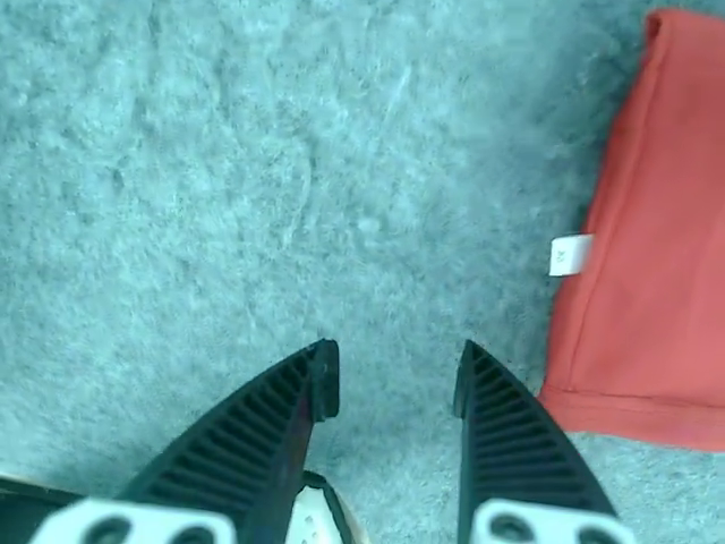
> the camera and the spot at (646, 143) less than 30 cm apart? (yes/no)
yes
> What depth does the camera see the spot at (225, 448) at?
9.1 cm
> What's the z-distance of the spot at (622, 502) from the camera?
27.4 cm
> Relative to the spot at (51, 230), how far back does the spot at (87, 408) sit?
3.7 cm
